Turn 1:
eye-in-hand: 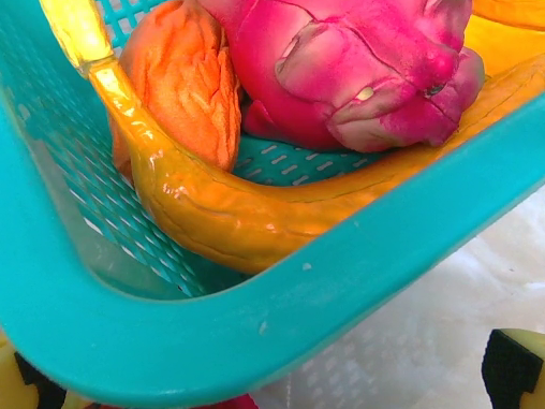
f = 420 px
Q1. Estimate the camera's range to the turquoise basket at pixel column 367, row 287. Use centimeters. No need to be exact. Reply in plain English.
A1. The camera depth at the turquoise basket at pixel column 367, row 287 is 6 cm.

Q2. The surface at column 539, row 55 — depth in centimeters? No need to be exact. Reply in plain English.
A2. The depth of the surface at column 539, row 55 is 18 cm.

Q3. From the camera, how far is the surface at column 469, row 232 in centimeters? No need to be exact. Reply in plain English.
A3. Seen from the camera, the surface at column 469, row 232 lies at a depth of 6 cm.

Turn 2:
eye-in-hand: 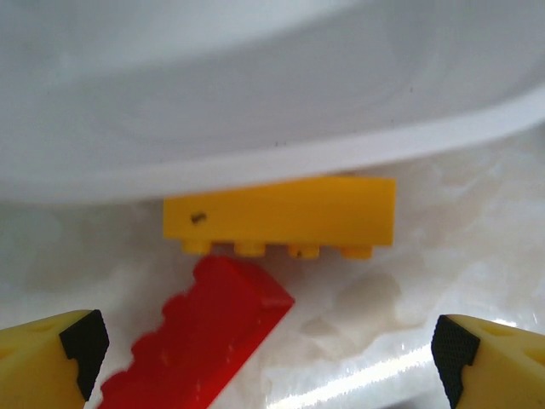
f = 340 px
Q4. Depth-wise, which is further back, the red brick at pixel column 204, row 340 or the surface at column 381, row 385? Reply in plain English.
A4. Of the red brick at pixel column 204, row 340 and the surface at column 381, row 385, the more distant from the viewpoint is the surface at column 381, row 385.

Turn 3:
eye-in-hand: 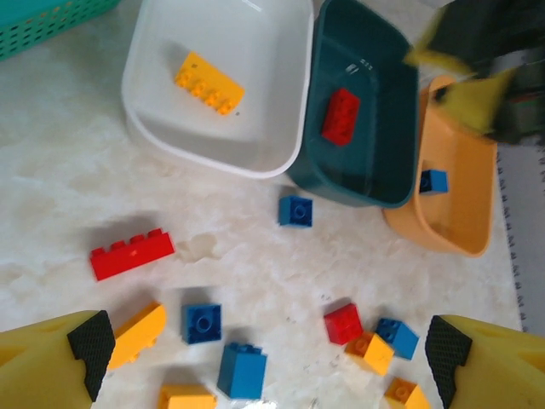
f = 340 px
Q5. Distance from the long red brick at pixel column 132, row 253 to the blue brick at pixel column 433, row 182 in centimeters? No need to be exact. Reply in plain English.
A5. The distance of the blue brick at pixel column 433, row 182 from the long red brick at pixel column 132, row 253 is about 40 cm.

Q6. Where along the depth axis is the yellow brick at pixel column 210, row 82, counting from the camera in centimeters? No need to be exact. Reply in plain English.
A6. Along the camera's viewing axis, the yellow brick at pixel column 210, row 82 is 32 cm out.

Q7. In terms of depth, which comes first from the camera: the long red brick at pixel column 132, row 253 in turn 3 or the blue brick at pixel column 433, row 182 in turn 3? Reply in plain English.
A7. Of the long red brick at pixel column 132, row 253 in turn 3 and the blue brick at pixel column 433, row 182 in turn 3, the shallower in depth is the long red brick.

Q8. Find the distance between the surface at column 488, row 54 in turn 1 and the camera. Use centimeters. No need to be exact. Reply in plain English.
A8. As far as I can tell, the surface at column 488, row 54 in turn 1 is 20 cm from the camera.

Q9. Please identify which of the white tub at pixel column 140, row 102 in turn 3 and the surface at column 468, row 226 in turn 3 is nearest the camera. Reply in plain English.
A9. Looking at the white tub at pixel column 140, row 102 in turn 3 and the surface at column 468, row 226 in turn 3, the camera sits closer to the white tub at pixel column 140, row 102 in turn 3.

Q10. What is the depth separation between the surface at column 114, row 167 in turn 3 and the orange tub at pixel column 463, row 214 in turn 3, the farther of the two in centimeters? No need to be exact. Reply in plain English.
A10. Subtracting the depth of the surface at column 114, row 167 in turn 3 from that of the orange tub at pixel column 463, row 214 in turn 3 gives 20 cm.

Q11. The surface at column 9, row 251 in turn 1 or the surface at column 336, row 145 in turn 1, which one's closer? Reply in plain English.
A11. For the surface at column 336, row 145 in turn 1 versus the surface at column 9, row 251 in turn 1, closer to the camera is the surface at column 9, row 251 in turn 1.

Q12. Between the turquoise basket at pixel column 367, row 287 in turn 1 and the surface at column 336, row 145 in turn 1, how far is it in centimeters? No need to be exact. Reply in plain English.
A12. The segment joining the surface at column 336, row 145 in turn 1 and the turquoise basket at pixel column 367, row 287 in turn 1 has a length of 12 cm.

